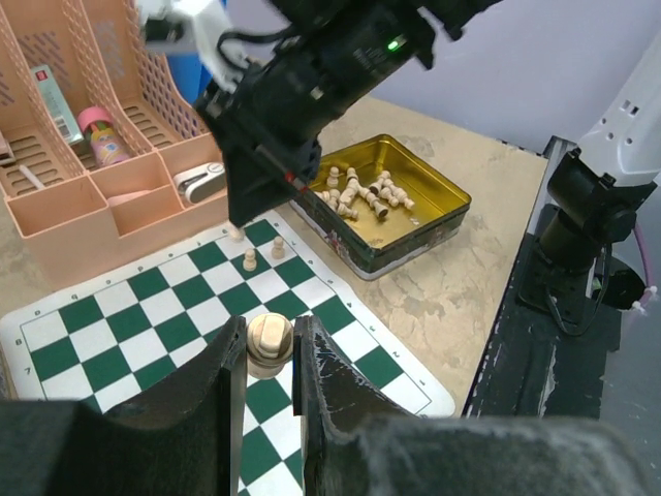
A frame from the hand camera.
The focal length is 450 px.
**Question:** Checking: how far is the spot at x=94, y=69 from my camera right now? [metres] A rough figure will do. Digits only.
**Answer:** 0.56

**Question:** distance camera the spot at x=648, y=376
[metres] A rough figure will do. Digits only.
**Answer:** 0.47

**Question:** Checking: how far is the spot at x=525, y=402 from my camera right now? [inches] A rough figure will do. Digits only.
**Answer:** 17

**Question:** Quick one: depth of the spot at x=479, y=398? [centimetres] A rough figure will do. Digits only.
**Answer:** 44

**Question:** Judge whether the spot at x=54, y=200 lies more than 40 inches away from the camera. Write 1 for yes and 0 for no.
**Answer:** 0

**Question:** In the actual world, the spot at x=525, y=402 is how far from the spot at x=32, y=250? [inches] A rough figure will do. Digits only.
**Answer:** 20

